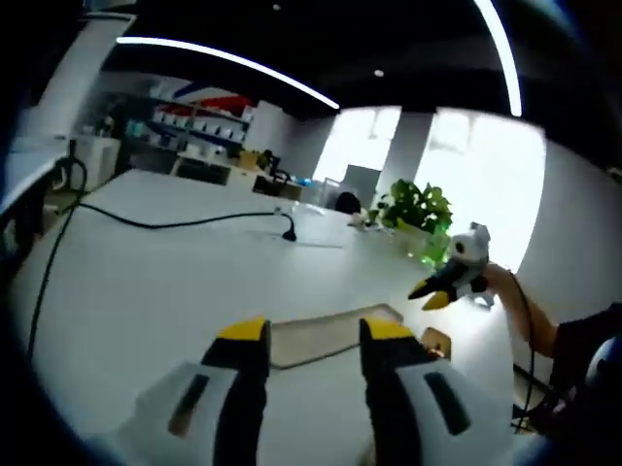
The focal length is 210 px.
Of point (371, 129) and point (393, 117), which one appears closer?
point (393, 117)

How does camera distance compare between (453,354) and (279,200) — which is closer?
(453,354)

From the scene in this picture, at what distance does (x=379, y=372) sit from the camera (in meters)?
0.061

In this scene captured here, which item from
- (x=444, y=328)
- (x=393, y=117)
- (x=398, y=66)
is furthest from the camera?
(x=393, y=117)

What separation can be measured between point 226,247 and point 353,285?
9.52 inches

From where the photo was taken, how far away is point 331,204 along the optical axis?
1.819 meters

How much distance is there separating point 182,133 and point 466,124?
519.9cm

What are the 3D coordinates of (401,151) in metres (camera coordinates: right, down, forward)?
(1.243, -1.137, 2.627)

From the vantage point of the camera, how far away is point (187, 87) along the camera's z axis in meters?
3.036

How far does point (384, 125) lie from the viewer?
2.984 meters

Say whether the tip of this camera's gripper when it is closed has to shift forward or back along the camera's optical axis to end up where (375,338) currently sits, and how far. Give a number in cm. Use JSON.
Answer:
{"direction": "back", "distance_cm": 4.7}

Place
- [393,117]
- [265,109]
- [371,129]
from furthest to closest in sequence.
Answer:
[265,109]
[371,129]
[393,117]

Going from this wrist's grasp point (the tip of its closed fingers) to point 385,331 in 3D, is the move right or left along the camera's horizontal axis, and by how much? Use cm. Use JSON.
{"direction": "right", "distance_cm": 3.4}

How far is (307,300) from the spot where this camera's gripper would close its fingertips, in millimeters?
158

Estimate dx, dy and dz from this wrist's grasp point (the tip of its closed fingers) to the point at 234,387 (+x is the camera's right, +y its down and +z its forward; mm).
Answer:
(-27, 6, -72)

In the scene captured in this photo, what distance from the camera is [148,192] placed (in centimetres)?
41.4

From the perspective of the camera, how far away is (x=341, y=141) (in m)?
3.723

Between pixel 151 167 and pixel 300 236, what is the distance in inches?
182.68

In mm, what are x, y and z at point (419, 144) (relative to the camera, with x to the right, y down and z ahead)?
(1450, -1210, 2424)

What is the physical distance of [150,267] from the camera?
0.191m

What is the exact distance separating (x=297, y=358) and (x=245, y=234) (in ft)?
1.021

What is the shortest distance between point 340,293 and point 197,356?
245mm

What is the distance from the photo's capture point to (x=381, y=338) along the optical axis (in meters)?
0.077

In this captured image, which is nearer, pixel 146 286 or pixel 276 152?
pixel 146 286

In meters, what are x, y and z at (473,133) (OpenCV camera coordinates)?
(2.026, -1.244, 1.809)

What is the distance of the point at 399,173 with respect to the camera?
2.643 meters

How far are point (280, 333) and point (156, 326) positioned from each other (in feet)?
0.421
